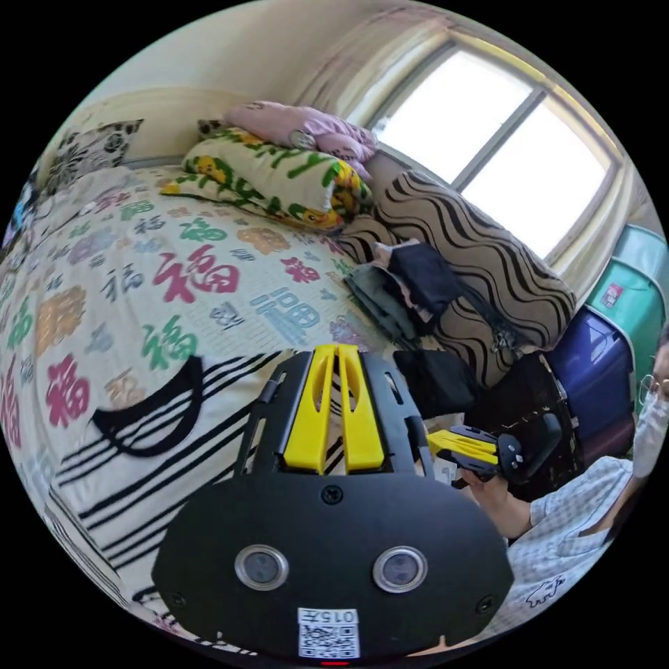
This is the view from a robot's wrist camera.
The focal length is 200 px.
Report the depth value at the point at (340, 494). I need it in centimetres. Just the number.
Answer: 4.7
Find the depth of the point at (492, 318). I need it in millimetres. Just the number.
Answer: 734
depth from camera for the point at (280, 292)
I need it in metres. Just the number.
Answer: 0.509
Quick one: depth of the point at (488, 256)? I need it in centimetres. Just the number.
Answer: 63.3
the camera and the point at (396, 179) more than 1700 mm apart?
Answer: no
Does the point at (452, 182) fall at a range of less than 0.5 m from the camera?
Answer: no
